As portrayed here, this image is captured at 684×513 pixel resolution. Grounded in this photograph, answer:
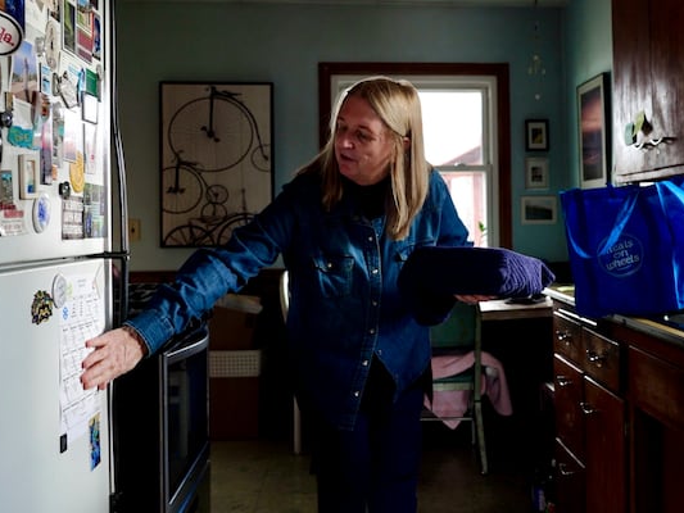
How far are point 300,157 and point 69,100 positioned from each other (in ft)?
9.38

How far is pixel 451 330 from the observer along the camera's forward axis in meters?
3.26

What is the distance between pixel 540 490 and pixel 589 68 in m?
2.28

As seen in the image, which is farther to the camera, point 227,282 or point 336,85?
point 336,85

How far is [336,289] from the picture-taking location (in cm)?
148

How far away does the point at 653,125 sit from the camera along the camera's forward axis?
7.23ft

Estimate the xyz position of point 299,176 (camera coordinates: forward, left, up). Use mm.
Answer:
(1565, 101, 191)

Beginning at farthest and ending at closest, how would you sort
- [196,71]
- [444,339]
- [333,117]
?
1. [196,71]
2. [444,339]
3. [333,117]

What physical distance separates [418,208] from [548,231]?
9.01ft

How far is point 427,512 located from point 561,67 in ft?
9.08

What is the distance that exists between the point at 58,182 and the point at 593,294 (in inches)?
58.3

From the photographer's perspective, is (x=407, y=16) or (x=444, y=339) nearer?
(x=444, y=339)

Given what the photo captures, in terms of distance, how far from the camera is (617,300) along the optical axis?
1875mm

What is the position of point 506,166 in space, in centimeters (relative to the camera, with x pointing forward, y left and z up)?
(402, -101, 56)

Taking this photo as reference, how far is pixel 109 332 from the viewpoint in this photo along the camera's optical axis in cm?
121

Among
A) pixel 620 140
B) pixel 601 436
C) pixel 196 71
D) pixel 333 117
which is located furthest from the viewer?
pixel 196 71

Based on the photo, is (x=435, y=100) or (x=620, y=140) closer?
(x=620, y=140)

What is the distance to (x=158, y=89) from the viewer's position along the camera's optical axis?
4.02m

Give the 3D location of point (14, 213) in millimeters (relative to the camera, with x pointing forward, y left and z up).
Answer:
(1030, 508, 67)

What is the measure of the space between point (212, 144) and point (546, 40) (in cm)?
215

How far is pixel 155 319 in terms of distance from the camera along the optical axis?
1237mm

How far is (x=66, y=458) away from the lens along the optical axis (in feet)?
4.00

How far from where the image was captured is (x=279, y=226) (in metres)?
1.49
